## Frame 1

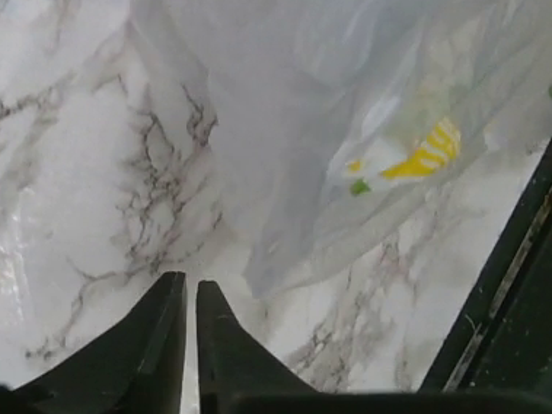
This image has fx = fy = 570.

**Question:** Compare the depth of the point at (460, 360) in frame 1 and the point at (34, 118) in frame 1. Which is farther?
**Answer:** the point at (460, 360) in frame 1

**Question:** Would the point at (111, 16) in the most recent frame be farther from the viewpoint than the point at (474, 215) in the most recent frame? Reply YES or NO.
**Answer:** NO

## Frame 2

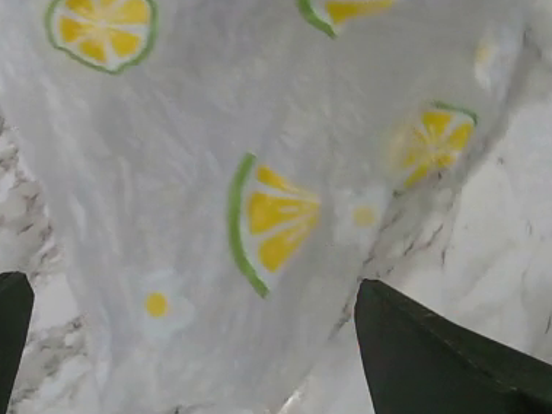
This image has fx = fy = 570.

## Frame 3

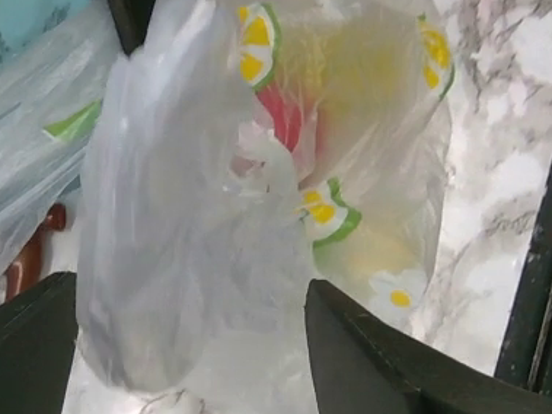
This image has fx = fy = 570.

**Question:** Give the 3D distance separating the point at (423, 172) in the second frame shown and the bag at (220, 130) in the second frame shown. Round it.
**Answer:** approximately 12cm

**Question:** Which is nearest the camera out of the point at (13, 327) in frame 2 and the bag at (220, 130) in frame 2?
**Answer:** the point at (13, 327) in frame 2

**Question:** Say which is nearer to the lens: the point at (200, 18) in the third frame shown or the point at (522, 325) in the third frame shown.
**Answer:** the point at (200, 18) in the third frame shown

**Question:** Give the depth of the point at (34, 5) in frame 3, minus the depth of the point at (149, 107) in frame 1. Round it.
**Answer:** 12cm

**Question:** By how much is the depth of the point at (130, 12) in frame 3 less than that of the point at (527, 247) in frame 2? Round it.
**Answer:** 13cm

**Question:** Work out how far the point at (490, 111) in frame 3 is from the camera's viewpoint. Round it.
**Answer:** approximately 43cm

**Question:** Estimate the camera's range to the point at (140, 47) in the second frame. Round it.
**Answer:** approximately 30cm

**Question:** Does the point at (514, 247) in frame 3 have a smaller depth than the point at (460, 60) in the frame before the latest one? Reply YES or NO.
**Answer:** NO

